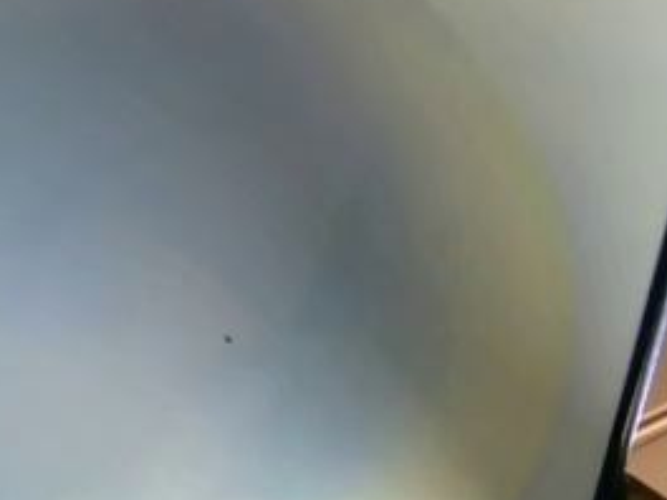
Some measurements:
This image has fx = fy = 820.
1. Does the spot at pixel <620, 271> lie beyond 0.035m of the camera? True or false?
true
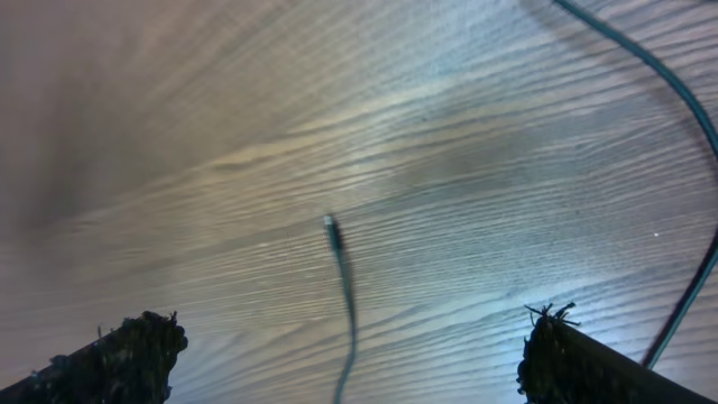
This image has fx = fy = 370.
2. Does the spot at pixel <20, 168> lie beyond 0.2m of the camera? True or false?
true
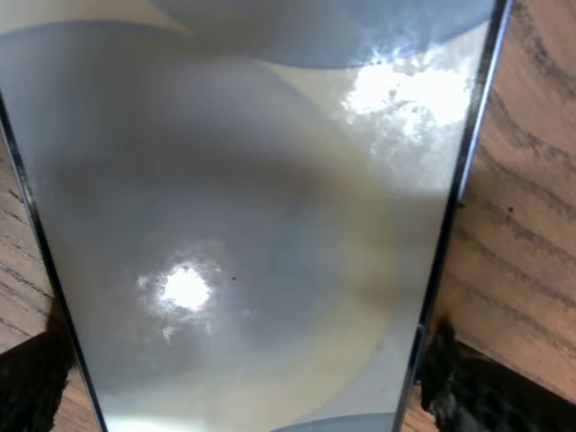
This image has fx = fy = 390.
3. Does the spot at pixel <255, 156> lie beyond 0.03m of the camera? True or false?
true
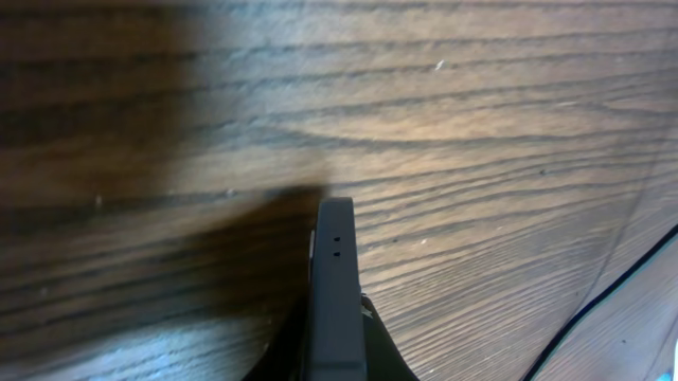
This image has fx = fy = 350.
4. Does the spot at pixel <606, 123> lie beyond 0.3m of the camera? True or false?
false
